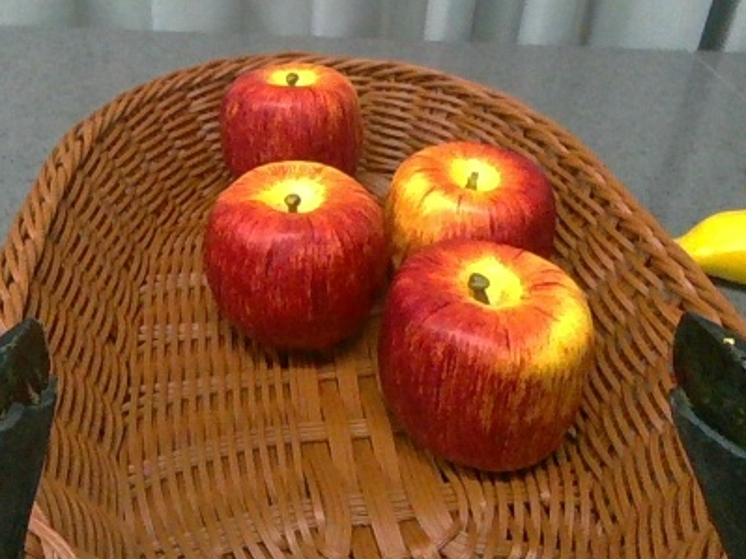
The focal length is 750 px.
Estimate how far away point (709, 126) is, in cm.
51.8
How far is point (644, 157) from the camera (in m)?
0.474
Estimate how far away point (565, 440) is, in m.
0.261
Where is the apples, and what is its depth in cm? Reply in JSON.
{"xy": [488, 348], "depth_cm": 21.7}
